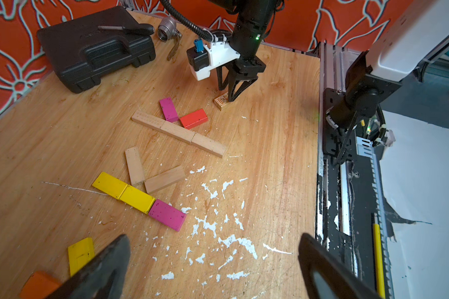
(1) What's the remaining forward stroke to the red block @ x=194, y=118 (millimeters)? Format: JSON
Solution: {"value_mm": 317}
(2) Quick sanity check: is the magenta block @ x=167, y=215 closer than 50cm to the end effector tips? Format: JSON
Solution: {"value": true}
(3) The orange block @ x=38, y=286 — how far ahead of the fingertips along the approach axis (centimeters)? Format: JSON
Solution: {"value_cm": 7}
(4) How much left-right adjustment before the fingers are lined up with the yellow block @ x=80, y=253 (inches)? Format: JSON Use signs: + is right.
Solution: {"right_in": -8}
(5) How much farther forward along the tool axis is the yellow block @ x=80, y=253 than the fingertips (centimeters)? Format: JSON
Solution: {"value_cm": 10}
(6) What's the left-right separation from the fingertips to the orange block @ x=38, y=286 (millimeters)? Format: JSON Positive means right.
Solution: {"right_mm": -257}
